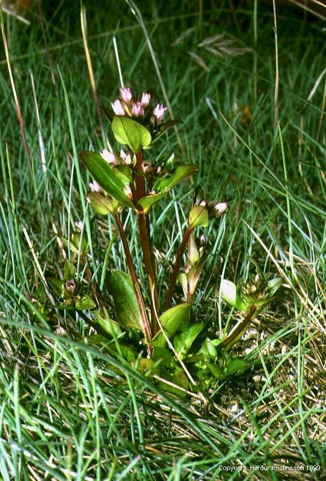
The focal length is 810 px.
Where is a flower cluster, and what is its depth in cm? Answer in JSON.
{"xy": [138, 107], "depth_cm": 25.6}
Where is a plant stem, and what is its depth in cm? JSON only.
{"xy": [146, 245], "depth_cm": 27.2}
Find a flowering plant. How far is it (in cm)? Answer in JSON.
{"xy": [124, 289], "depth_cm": 28.5}
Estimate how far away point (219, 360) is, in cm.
27.3
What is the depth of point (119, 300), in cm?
28.3
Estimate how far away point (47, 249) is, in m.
0.34
